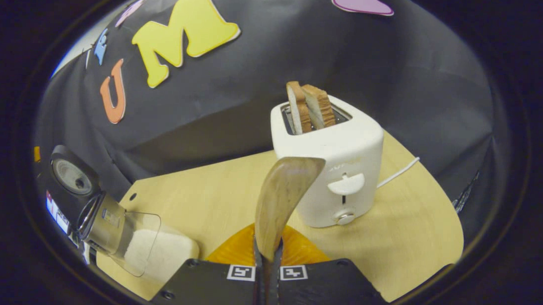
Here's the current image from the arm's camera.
Weighing the spot at (322, 245) against the toaster at (333, 165) for camera distance, the nearer is the toaster at (333, 165).
Weighing the spot at (388, 230) against the spot at (380, 182) for camera distance, the nearer is the spot at (388, 230).
Weighing the spot at (294, 53) against the spot at (195, 113) for camera distance, the nearer is the spot at (294, 53).
